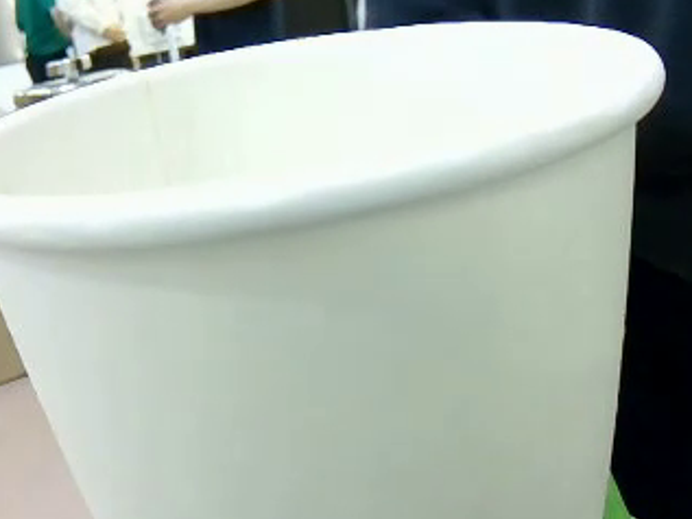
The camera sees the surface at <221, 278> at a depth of 2.5 inches.
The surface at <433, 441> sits 2.8 inches from the camera.
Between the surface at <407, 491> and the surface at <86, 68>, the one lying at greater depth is the surface at <86, 68>.
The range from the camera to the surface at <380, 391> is 2.7 inches.
